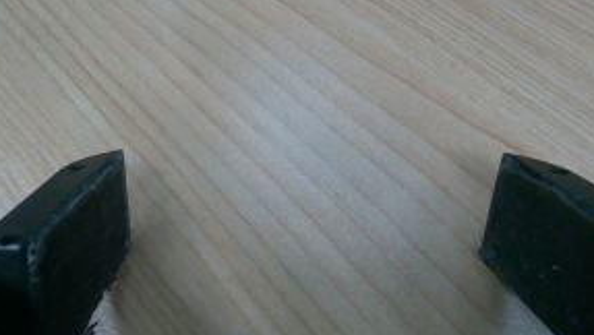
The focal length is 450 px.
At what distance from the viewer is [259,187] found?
0.352 ft

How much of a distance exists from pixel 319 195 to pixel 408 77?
1.71 inches

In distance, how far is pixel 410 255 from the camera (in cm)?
10.3

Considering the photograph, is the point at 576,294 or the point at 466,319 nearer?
the point at 576,294

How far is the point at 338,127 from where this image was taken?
11.7cm

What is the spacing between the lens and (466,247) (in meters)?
0.105

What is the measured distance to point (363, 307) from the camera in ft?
0.318

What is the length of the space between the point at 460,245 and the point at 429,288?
0.042 ft

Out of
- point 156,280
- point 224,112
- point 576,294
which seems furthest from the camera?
point 224,112

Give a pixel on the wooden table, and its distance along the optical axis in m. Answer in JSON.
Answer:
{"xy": [290, 67], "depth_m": 0.124}

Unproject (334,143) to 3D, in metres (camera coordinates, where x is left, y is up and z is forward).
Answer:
(-0.009, 0.006, 0.114)

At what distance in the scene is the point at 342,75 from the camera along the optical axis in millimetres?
124

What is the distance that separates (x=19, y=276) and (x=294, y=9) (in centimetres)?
10.7

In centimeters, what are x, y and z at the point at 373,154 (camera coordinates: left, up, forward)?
(-1.9, 0.3, 11.3)

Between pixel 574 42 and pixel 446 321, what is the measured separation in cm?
9.2

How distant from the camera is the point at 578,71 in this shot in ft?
0.425

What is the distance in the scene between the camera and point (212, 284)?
0.097m

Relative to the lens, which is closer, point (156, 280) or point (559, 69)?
point (156, 280)
